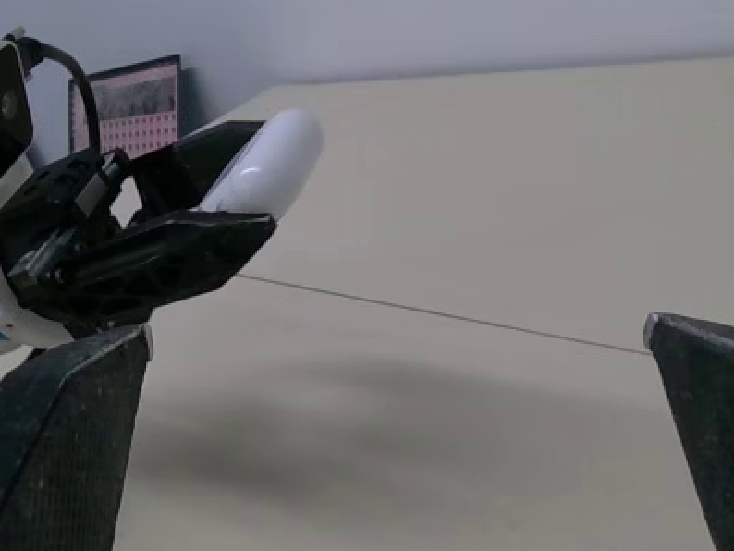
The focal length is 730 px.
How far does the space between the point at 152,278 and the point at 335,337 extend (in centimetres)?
20.0

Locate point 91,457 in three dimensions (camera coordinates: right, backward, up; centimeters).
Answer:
(-3.0, -7.8, -2.0)

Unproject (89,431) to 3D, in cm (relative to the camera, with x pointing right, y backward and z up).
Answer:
(-3.1, -7.8, -1.7)

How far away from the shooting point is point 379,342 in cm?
40.0

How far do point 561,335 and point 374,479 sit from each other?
0.121m

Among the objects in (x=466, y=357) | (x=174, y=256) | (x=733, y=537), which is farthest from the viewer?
(x=466, y=357)

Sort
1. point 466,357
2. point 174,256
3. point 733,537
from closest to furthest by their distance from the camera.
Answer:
point 733,537, point 174,256, point 466,357

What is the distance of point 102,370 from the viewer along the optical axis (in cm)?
8.5

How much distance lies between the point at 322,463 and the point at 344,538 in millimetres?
47

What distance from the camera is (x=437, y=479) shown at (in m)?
0.300

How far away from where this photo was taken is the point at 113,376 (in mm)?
88

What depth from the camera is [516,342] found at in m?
0.366

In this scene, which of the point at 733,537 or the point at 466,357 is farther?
the point at 466,357

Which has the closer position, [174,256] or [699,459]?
[699,459]

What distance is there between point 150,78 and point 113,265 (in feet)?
3.196

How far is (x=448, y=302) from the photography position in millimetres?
417

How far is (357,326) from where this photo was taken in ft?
1.382

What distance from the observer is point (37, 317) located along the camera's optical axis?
257 mm

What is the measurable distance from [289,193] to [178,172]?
73 millimetres

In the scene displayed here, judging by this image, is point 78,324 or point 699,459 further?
point 78,324

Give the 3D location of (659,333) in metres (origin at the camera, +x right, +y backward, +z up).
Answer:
(0.041, -0.103, -0.008)

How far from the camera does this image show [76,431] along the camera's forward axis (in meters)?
0.074

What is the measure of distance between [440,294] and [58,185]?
236 millimetres
